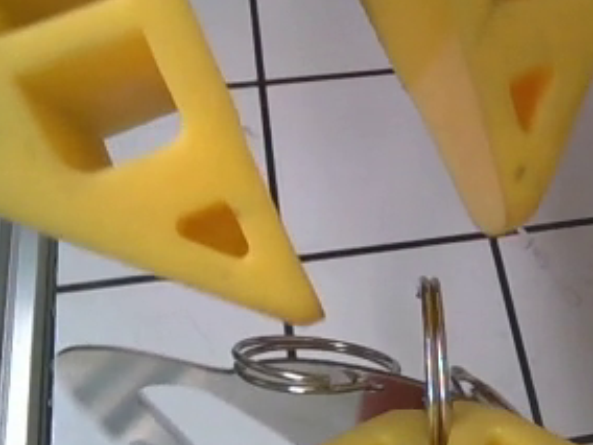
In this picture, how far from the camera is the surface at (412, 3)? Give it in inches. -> 3.3 in
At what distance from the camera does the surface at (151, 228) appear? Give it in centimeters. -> 7.5 cm
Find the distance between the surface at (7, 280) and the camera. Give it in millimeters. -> 386 mm
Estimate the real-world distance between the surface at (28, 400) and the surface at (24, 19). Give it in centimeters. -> 30.7 cm
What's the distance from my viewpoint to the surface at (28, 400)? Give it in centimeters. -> 36.2 cm
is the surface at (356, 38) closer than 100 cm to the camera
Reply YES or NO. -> YES
